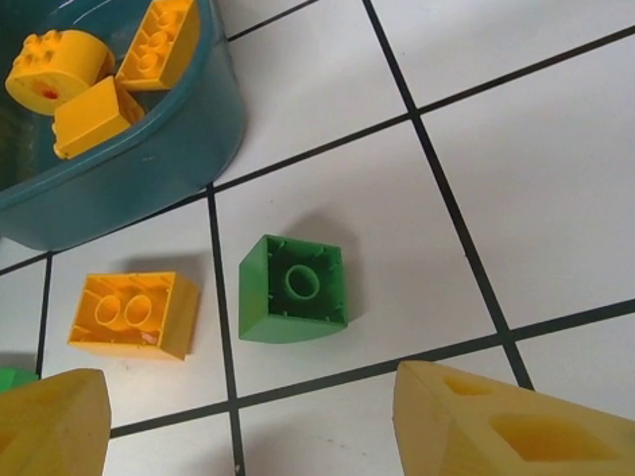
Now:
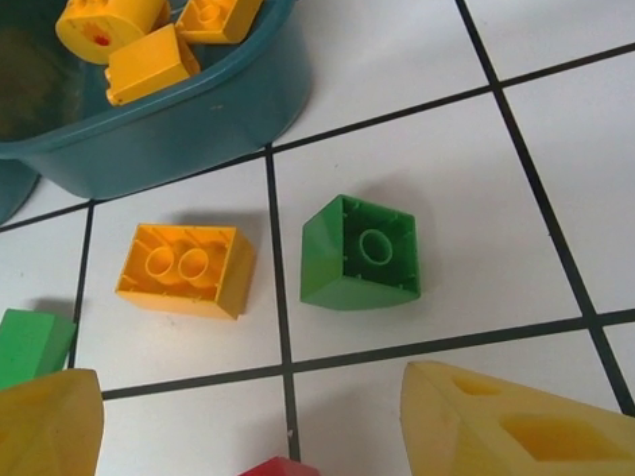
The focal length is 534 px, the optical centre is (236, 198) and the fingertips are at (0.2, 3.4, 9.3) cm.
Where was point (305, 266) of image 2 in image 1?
[242, 304]
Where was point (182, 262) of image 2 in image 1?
[128, 309]
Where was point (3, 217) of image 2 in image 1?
out of view
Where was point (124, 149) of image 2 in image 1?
[74, 201]
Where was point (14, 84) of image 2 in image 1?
out of view
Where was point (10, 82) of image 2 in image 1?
out of view
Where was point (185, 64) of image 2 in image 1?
[126, 113]
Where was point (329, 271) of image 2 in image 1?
[258, 310]
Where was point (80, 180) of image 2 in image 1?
[35, 234]
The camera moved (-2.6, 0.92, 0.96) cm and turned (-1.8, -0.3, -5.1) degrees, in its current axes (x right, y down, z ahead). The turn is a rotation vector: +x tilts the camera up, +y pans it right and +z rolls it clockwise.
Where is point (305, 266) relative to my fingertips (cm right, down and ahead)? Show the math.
Match in image 1: (242, 304)
Lens distortion: small
With the camera's turn undone = (242, 304) rotated by (1.8, 0.3, 5.1) degrees = (236, 287)
Disparity in x = 236 − 305 = -69 px
Pixels from centre = 236 − 236 = 0 px
Depth = (focal length × move right − pixels from centre × move ahead) ÷ disparity = (534 × (-2.6) − 0 × 0.96) ÷ (-69) = (-1388.4 − 0) ÷ (-69) = -1388.4 ÷ (-69) = 20.1 cm
Right of the camera = (x − centre x) × depth ÷ focal length = (305 − 236) × 20.1 ÷ 534 = 2.6 cm
Down from the camera = (y − centre y) × depth ÷ focal length = (266 − 198) × 20.1 ÷ 534 = 2.6 cm
Offset = (right, down, depth) − fingertips = (2.6, 2.6, 20.1) − (0.2, 3.4, 9.3) = (2.4, -0.8, 10.8) cm
Between the fingers? no
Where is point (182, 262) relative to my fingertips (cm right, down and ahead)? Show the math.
Match in image 1: (128, 309)
Lens distortion: small
With the camera's turn undone = (128, 309) rotated by (1.8, 0.3, 5.1) degrees = (123, 282)
Disparity in x = 123 − 182 = -59 px
Pixels from centre = 123 − 236 = -113 px
Depth = (focal length × move right − pixels from centre × move ahead) ÷ disparity = (534 × (-2.6) − (-113) × 0.96) ÷ (-59) = (-1388.4 − (-108.48)) ÷ (-59) = -1279.92 ÷ (-59) = 21.7 cm
Right of the camera = (x − centre x) × depth ÷ focal length = (182 − 236) × 21.7 ÷ 534 = -2.2 cm
Down from the camera = (y − centre y) × depth ÷ focal length = (262 − 198) × 21.7 ÷ 534 = 2.6 cm
Offset = (right, down, depth) − fingertips = (-2.2, 2.6, 21.7) − (0.2, 3.4, 9.3) = (-2.4, -0.8, 12.4) cm
Between the fingers? no
